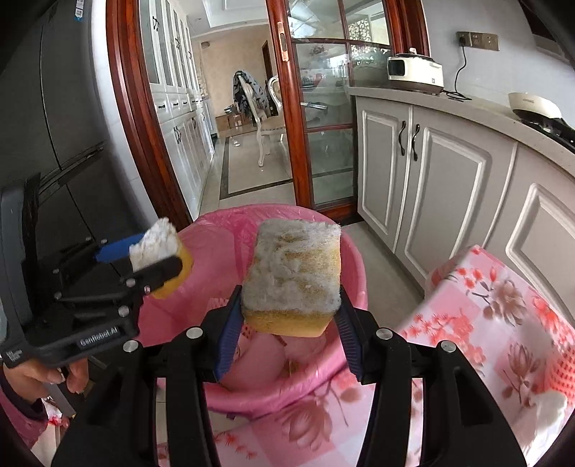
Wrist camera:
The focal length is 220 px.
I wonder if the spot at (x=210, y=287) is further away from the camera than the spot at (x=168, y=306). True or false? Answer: True.
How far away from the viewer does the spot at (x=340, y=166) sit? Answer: Approximately 125 cm.
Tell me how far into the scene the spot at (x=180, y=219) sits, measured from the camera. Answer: Approximately 111 cm.
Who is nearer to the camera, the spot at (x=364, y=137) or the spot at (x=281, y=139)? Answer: The spot at (x=364, y=137).
